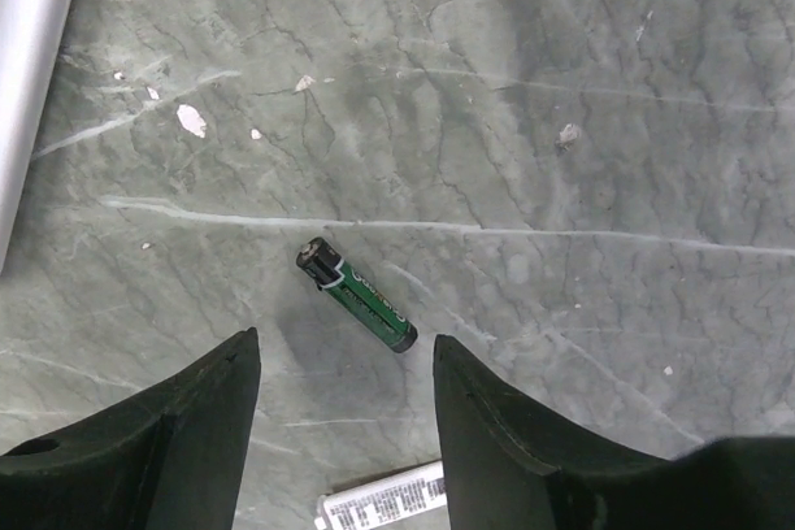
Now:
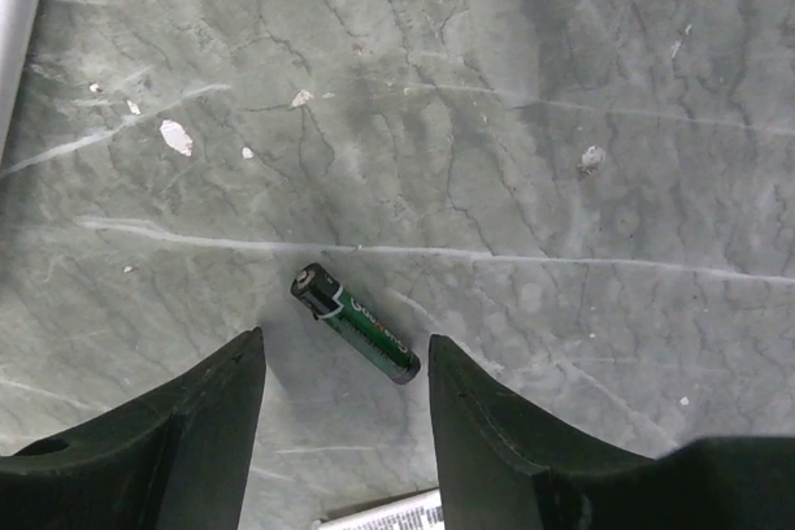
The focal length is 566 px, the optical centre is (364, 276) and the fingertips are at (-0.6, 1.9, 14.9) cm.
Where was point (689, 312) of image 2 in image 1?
[667, 282]
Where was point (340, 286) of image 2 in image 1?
[341, 258]
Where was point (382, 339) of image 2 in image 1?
[381, 309]
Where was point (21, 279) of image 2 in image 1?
[48, 257]
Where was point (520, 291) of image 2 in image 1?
[508, 263]
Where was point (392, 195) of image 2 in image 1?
[388, 172]
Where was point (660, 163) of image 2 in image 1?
[632, 138]
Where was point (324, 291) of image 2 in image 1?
[326, 263]
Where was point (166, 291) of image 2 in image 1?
[181, 266]
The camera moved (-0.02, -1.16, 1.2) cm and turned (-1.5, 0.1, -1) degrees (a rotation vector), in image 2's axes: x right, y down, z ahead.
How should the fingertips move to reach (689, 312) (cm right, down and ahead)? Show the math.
In image 1: (667, 282)
Lens distortion: small
Corrected for the turn = (667, 282) rotated by (1.5, -0.1, 1) degrees = (666, 272)
Shift in y = 272 - 312 = -40 px
Pixels from centre = 272 - 276 = -4 px
Depth = (focal length * move down - pixels from centre * move ahead) / shift = (566 * (-1.16) - (-4) * 1.2) / (-40) = (-656.56 - (-4.8)) / (-40) = -651.76 / (-40) = 16.3 cm
Right of the camera = (x - centre x) * depth / focal length = (689 - 364) * 16.3 / 566 = 9.4 cm
Down from the camera = (y - centre y) * depth / focal length = (312 - 276) * 16.3 / 566 = 1.0 cm
From the fingertips = (right, down, depth) - fingertips = (9.4, 1.0, 16.3) - (-0.6, 1.9, 14.9) = (10.0, -0.9, 1.4) cm
Is that point where the fingertips would close? no
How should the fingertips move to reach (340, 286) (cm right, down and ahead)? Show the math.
In image 1: (341, 258)
Lens distortion: small
Corrected for the turn = (341, 258) rotated by (1.5, -0.1, 1) degrees = (340, 243)
Shift in y = 243 - 286 = -43 px
Pixels from centre = 243 - 276 = -33 px
Depth = (focal length * move down - pixels from centre * move ahead) / shift = (566 * (-1.16) - (-33) * 1.2) / (-43) = (-656.56 - (-39.6)) / (-43) = -616.96 / (-43) = 14.3 cm
Right of the camera = (x - centre x) * depth / focal length = (340 - 364) * 14.3 / 566 = -0.6 cm
Down from the camera = (y - centre y) * depth / focal length = (286 - 276) * 14.3 / 566 = 0.3 cm
From the fingertips = (right, down, depth) - fingertips = (-0.6, 0.3, 14.3) - (-0.6, 1.9, 14.9) = (0.0, -1.6, -0.6) cm
Is that point where the fingertips would close? maybe
